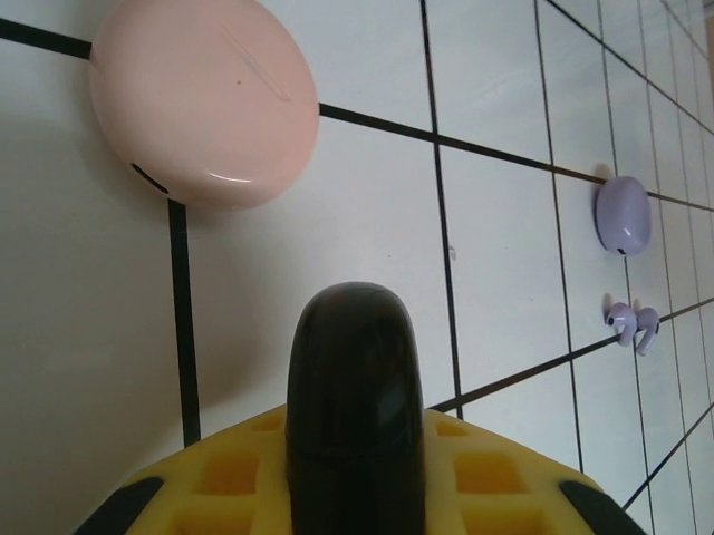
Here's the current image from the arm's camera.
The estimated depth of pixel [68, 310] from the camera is 8.6 centimeters.
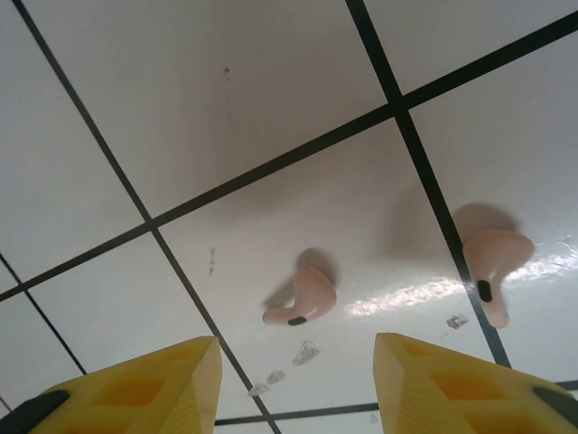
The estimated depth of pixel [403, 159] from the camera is 10.1 centimeters.
